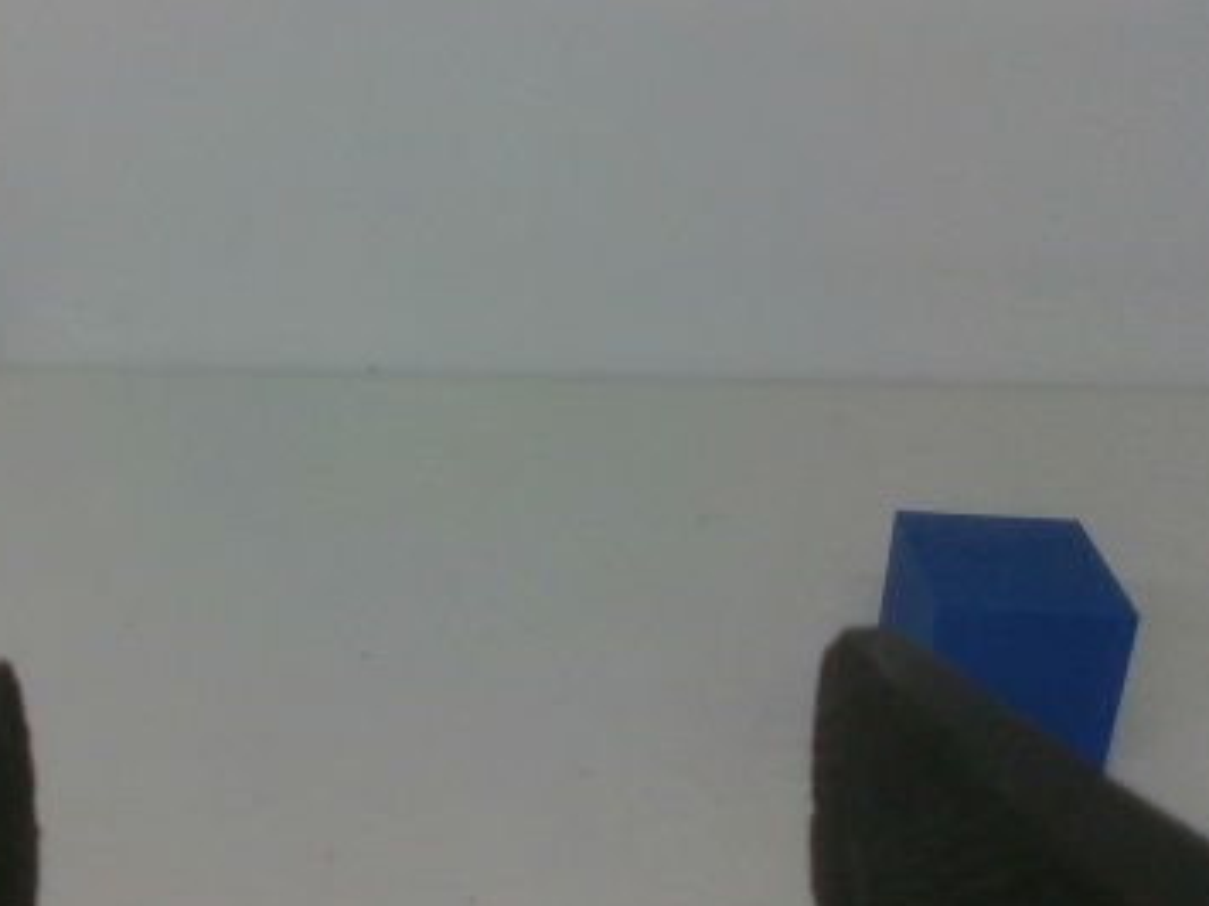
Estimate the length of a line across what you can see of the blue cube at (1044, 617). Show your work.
True span ≈ 7.1 cm
Opposite edges: (896, 516), (1126, 673)
Span in the image = √((1126 - 896)² + (673 - 516)²) = 278 px
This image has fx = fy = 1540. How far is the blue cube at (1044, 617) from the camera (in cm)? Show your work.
Distance = focal length × true span / span in the image = 1540 × 7.1 / 278 = 39.3 cm
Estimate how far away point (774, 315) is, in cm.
64.8
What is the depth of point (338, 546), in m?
0.539
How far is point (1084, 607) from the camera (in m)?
0.388
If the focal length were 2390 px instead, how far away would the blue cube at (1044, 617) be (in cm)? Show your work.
Distance = focal length × true span / span in the image = 2390 × 7.1 / 278 = 61.0 cm
